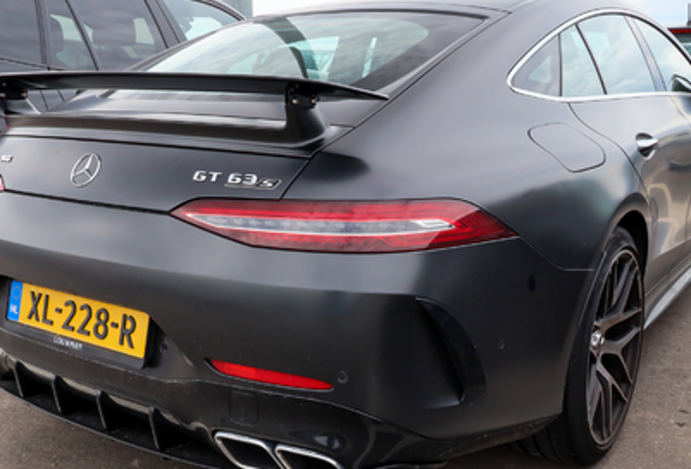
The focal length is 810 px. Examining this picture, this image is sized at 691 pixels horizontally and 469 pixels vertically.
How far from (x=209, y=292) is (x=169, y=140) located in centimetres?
43

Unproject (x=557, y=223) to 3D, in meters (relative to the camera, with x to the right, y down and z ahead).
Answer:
(0.54, -0.03, 2.07)

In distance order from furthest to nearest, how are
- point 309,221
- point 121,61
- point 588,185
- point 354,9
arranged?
1. point 121,61
2. point 354,9
3. point 588,185
4. point 309,221

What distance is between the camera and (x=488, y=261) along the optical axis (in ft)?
6.01

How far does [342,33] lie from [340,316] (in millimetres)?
1175

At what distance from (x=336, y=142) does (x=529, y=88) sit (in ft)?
2.54

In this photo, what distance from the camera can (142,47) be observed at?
4.71m

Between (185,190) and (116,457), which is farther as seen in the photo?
(116,457)

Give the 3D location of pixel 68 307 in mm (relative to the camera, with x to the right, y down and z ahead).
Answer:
(-693, 183, 1999)

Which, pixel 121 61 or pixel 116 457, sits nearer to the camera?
pixel 116 457

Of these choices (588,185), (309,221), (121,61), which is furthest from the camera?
(121,61)

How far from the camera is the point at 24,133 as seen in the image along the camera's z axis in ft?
7.54

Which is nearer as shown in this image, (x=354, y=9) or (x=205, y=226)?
(x=205, y=226)

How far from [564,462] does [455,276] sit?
1013mm

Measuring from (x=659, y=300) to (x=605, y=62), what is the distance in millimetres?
940

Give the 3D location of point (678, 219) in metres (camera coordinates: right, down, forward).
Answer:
(1.30, -0.06, 3.17)

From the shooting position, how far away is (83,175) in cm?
202

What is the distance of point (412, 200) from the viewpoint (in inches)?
68.7

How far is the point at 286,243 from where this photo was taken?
1.71 meters

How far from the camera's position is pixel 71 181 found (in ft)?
6.69

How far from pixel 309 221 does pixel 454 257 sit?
1.07ft

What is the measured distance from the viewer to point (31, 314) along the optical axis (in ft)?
6.84

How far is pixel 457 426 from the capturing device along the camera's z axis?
1.85 metres
